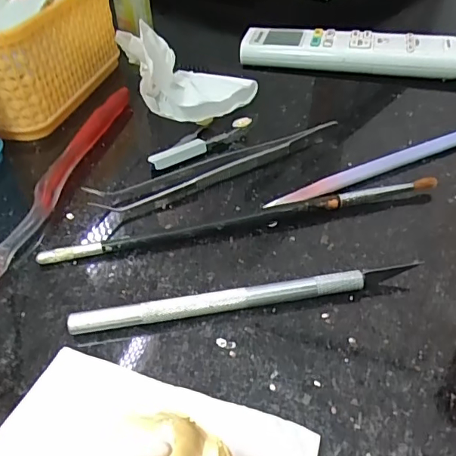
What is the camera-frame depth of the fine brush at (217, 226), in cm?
22.4
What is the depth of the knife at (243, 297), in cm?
18.7
